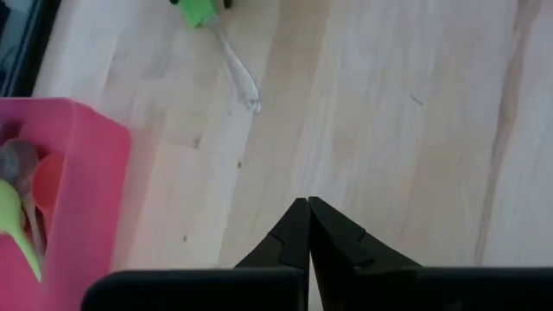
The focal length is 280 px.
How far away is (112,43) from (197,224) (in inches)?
9.36

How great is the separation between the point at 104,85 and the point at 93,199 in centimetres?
14.0

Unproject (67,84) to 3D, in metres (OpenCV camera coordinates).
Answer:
(-0.258, -0.091, 0.337)

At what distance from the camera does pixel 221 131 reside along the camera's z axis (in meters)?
0.266

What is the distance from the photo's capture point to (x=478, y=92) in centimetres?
20.7

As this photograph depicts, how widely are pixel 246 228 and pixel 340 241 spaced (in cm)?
18.9

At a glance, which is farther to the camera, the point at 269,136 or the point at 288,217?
the point at 269,136

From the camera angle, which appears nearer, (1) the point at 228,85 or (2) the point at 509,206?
(2) the point at 509,206

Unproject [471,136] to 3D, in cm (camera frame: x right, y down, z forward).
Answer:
(14.2, -1.6, 20.5)

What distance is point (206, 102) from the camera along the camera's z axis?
275 mm

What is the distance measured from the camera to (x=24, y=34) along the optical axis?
34.9cm

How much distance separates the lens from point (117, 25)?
1.071 ft

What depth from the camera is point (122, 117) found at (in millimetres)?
305

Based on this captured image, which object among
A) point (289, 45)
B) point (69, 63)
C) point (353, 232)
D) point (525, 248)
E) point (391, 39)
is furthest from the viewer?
point (69, 63)

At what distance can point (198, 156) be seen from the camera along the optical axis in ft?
0.884

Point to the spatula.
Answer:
(198, 10)

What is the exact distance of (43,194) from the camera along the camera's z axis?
0.303 metres

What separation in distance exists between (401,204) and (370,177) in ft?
0.101
